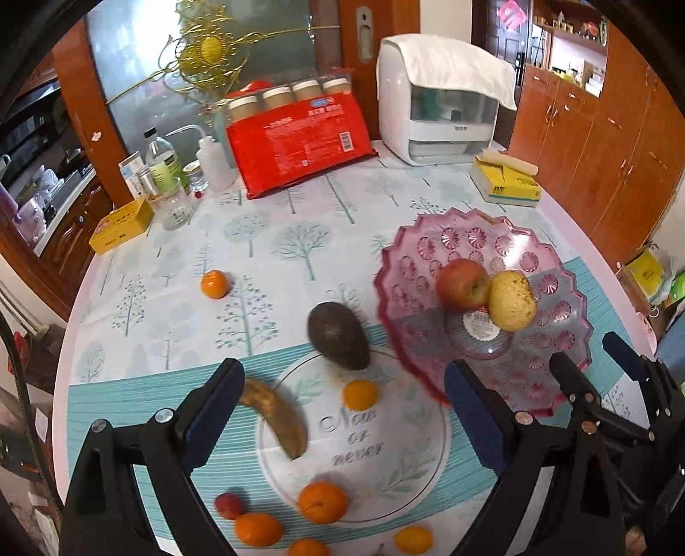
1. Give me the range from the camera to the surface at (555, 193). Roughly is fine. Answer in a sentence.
Relative to the camera, the surface at (555, 193) sits at a depth of 139 centimetres.
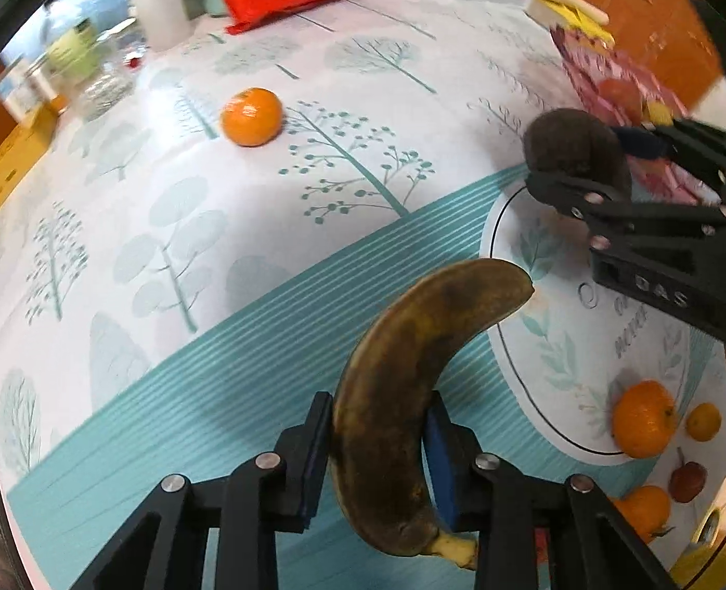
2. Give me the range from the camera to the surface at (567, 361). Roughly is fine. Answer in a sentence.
Relative to the camera, the surface at (567, 361) sits at a depth of 15 centimetres.
